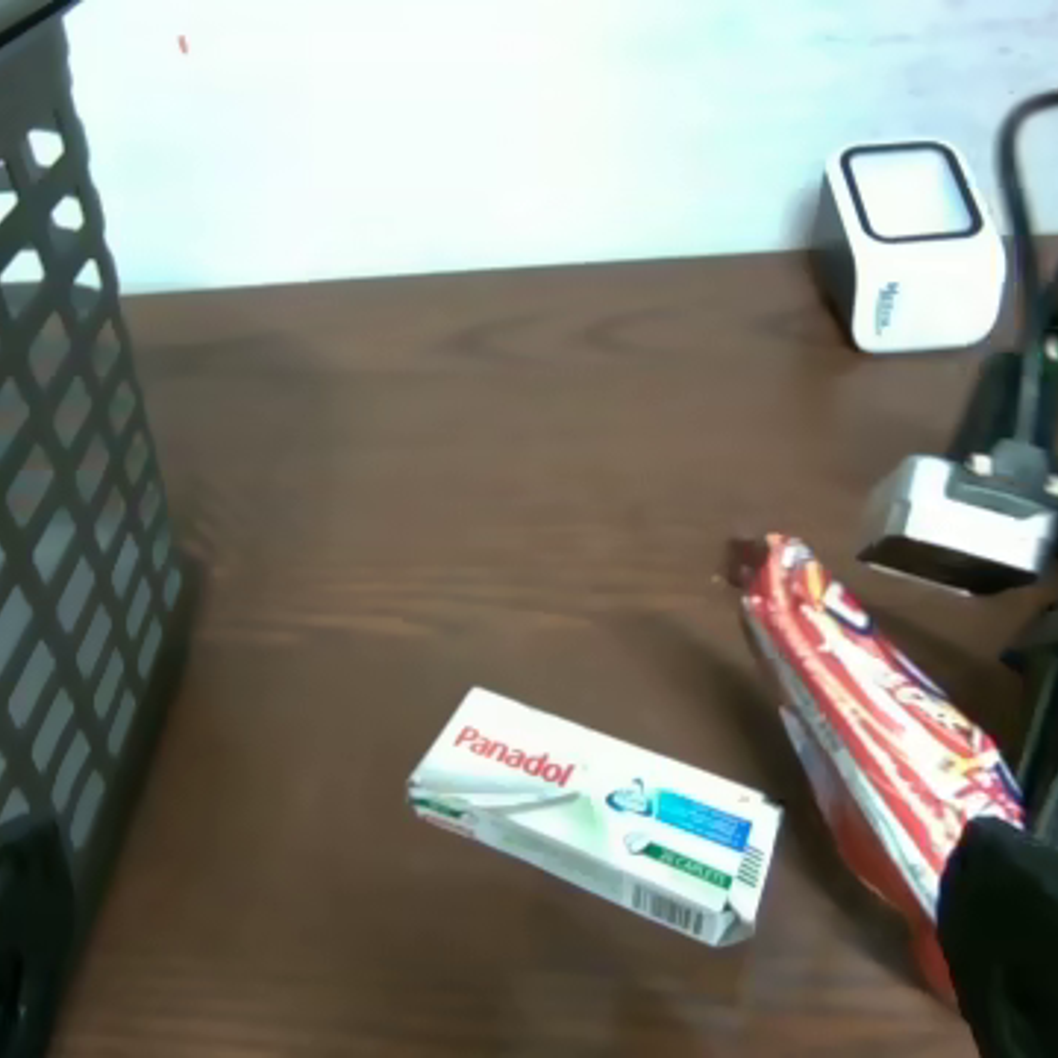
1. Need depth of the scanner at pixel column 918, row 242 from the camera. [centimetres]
The depth is 55.0 centimetres.
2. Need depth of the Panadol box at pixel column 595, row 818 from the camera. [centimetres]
The depth is 33.7 centimetres.
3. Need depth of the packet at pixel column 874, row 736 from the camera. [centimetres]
The depth is 26.3 centimetres.
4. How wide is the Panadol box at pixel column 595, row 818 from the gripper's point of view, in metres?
About 0.054 metres, judging by the image.
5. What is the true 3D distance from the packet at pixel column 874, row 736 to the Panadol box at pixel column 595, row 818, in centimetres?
~11.1 centimetres
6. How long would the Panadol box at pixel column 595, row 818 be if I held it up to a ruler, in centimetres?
12.9 centimetres or so.
